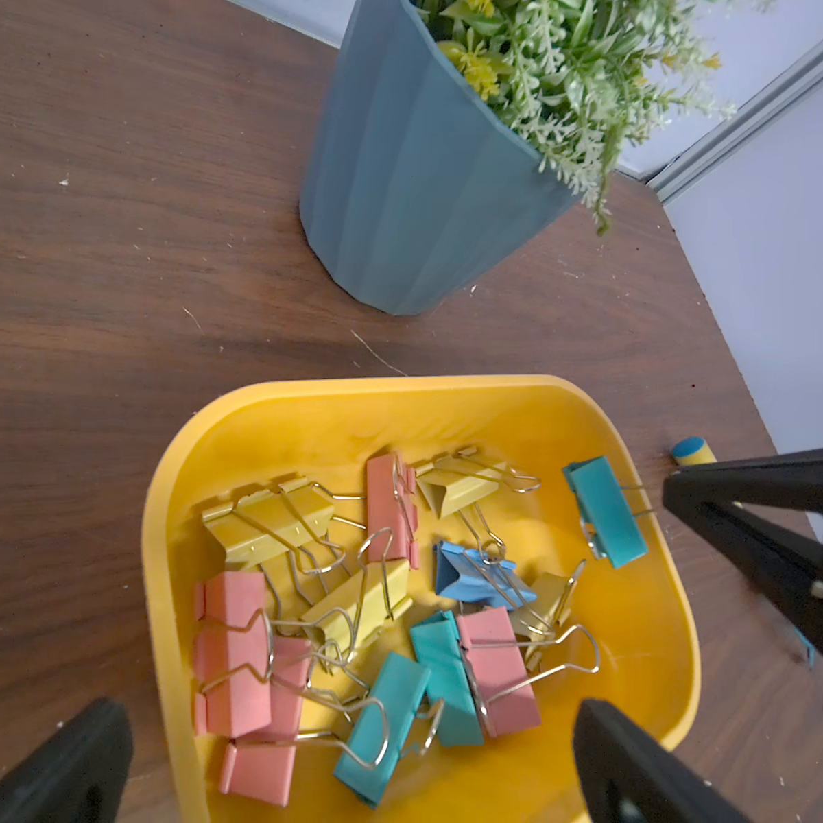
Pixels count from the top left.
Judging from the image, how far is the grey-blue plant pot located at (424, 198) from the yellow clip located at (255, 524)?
They're about 151 mm apart.
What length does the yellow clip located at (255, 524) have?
My estimate is 51 mm.
